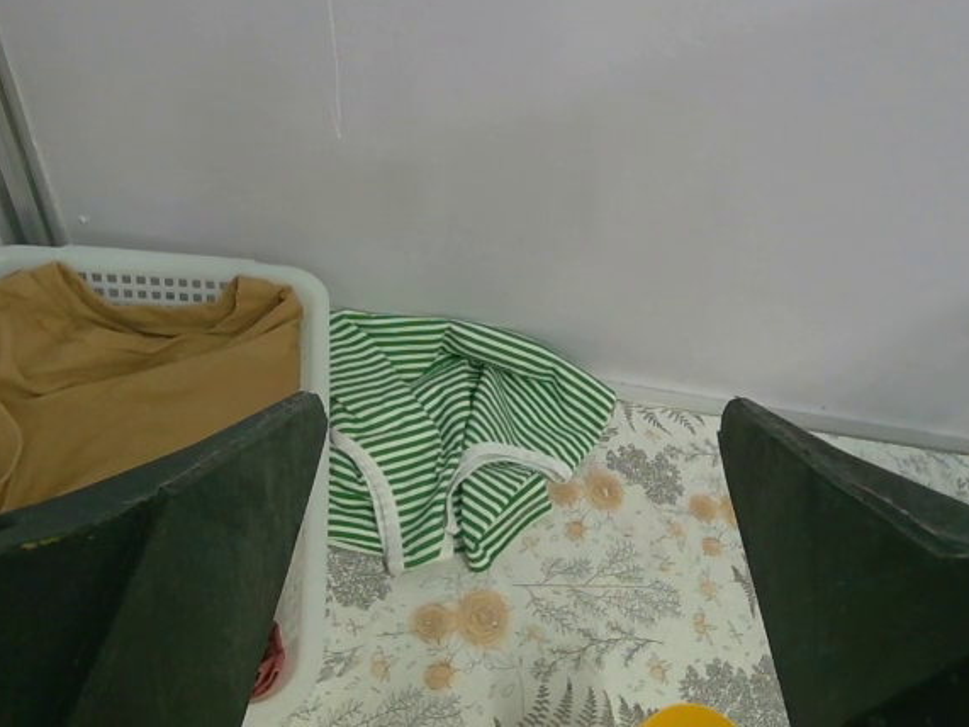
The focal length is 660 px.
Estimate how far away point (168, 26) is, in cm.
42.4
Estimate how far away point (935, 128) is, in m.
0.497
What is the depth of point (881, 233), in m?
0.578
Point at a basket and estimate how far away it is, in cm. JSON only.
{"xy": [128, 277], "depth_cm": 52.8}
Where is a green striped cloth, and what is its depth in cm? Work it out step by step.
Location: (455, 417)
Edges: (468, 564), (473, 325)
Apparent size = sqrt((473 - 468)^2 + (564 - 325)^2) = 239 px
Physical size ≈ 22.6 cm
Depth = focal length * physical size / apparent size = 660 * 22.6 / 239 = 62.4 cm
